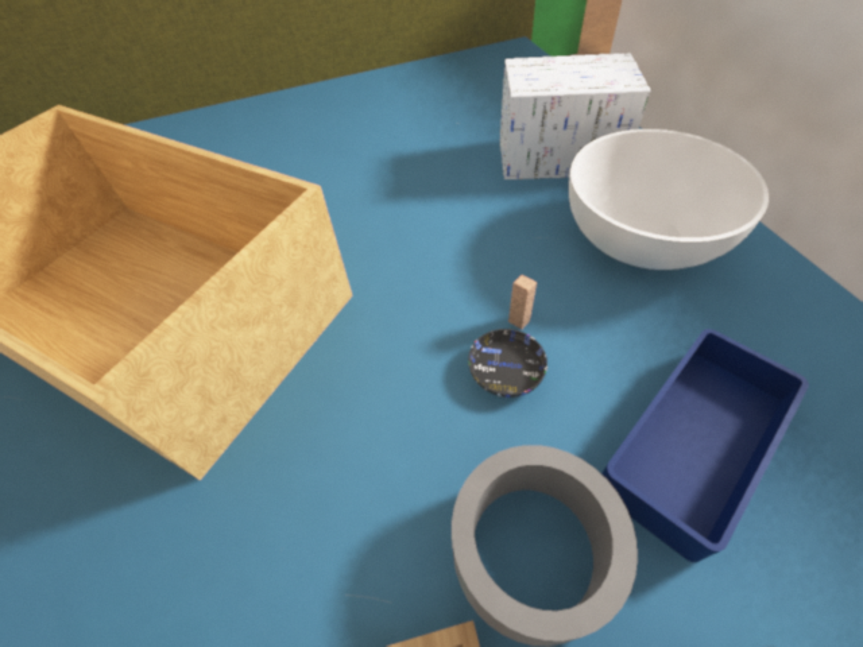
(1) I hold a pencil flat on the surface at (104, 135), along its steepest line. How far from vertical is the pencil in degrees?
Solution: 0
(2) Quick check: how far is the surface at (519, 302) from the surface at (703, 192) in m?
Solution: 0.240
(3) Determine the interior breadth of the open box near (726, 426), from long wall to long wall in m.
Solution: 0.066
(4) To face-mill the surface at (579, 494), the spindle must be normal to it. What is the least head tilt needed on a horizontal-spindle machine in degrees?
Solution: 0
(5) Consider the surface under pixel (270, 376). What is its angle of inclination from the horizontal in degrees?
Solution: 90
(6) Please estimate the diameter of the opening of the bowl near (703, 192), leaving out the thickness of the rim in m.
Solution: 0.156
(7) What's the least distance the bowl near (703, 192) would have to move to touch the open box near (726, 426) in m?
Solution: 0.061
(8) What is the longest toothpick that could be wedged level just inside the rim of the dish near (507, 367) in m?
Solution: 0.060
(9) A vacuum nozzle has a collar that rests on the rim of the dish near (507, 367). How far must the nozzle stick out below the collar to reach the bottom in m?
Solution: 0.011
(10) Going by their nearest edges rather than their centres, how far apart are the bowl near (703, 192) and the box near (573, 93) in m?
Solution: 0.023
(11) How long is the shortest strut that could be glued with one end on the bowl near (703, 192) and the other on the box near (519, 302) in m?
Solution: 0.080
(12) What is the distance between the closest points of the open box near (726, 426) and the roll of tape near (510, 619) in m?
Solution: 0.011
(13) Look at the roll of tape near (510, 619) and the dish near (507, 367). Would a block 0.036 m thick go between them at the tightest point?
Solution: yes
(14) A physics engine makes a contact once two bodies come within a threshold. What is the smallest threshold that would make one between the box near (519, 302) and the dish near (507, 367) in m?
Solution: 0.012
